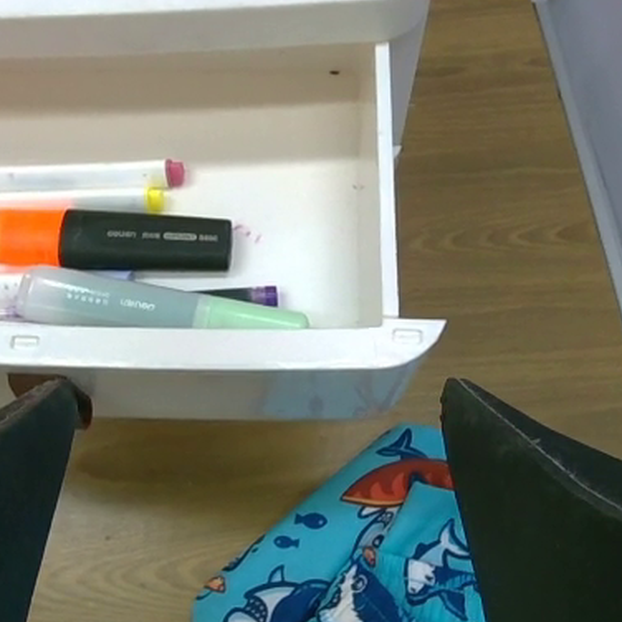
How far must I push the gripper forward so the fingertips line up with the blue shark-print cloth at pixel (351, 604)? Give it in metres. about 0.019 metres
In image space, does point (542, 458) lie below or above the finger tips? below
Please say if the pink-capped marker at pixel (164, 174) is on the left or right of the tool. left
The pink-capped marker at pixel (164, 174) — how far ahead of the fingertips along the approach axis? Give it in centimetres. about 15.7 centimetres
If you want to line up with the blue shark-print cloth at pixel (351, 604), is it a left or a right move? right
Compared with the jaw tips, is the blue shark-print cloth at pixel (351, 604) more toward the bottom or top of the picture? bottom
